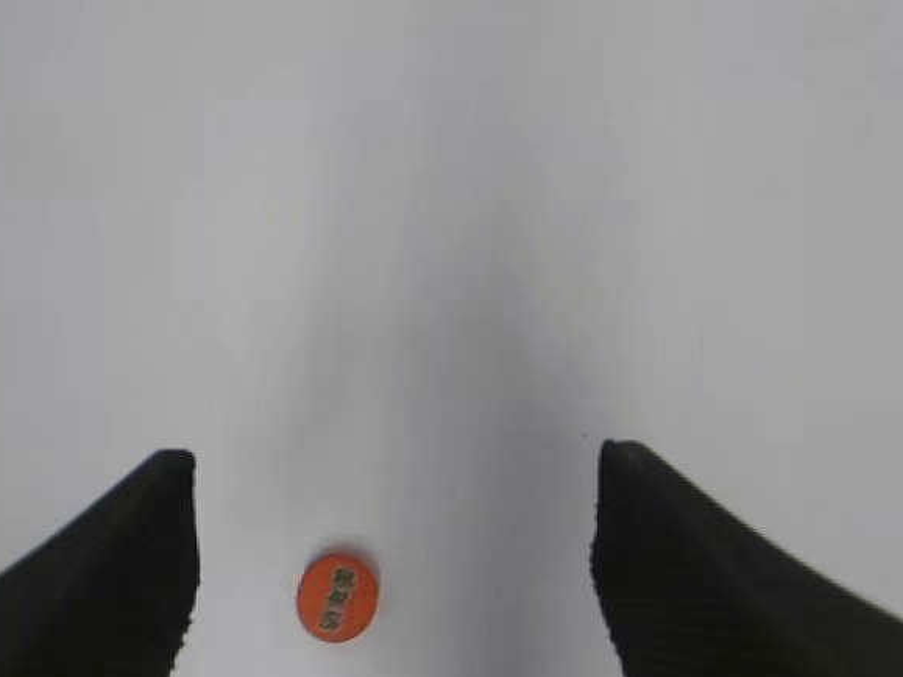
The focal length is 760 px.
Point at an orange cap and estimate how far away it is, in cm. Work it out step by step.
Position in the image: (339, 591)
Opposite edges: (298, 597), (376, 597)
Size in pixels = 376 − 298 = 78 px
Physical size ≈ 2.6 cm
Depth = focal length × physical size / size in pixels = 760 × 2.6 / 78 = 25.3 cm
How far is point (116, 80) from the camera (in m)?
0.29
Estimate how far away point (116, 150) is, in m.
0.29
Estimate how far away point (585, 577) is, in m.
0.27
